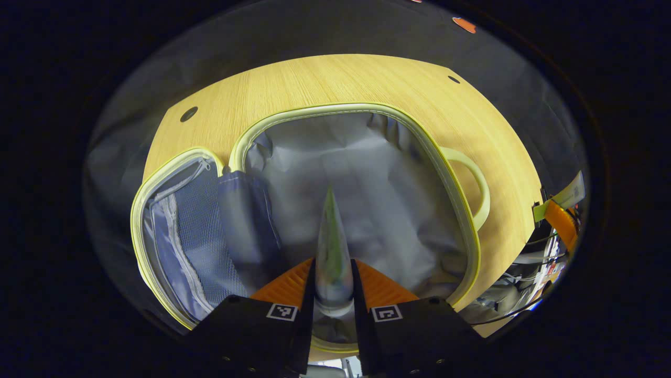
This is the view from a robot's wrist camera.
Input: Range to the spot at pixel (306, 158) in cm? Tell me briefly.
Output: 21.3 centimetres, roughly.
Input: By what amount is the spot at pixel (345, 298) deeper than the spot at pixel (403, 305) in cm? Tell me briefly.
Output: 3.0 centimetres.
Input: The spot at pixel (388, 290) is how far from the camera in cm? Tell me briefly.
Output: Around 8.6 centimetres.
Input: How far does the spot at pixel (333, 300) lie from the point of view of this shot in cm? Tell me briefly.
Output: Around 9.2 centimetres.
